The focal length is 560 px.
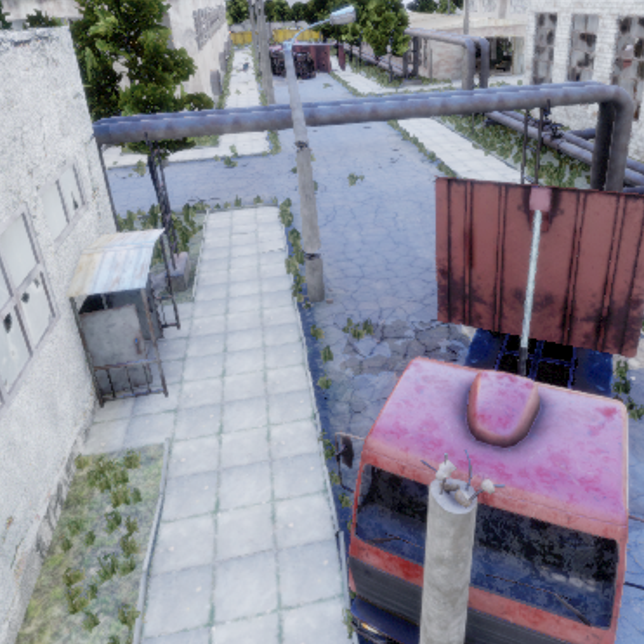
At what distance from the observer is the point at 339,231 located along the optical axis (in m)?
21.3

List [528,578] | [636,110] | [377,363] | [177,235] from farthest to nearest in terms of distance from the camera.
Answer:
1. [636,110]
2. [177,235]
3. [377,363]
4. [528,578]

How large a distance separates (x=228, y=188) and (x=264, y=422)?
56.1 feet

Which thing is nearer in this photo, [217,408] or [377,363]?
[217,408]

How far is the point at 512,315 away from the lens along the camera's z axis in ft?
28.8

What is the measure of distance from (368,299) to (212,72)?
33.2 metres

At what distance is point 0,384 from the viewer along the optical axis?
363 inches

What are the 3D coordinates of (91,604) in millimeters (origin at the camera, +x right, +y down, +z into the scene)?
(-3479, 4204, 9599)

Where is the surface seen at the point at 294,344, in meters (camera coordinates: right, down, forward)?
(-0.69, 0.49, 15.07)

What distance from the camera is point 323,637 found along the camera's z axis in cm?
878

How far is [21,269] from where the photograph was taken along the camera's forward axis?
1627 cm

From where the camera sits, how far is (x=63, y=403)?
37.9ft

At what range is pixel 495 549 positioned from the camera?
22.0ft

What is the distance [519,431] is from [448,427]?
2.61ft

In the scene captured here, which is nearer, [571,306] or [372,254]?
[571,306]

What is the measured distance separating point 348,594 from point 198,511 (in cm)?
322

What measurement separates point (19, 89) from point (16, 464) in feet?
21.8

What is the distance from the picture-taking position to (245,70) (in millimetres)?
69926

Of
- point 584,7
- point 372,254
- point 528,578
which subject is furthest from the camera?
point 584,7

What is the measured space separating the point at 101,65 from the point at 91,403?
12346mm

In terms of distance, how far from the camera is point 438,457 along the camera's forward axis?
6.37 m

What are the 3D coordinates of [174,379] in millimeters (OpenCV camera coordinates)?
(-3544, 1270, 14250)

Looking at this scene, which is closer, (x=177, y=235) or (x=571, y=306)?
(x=571, y=306)
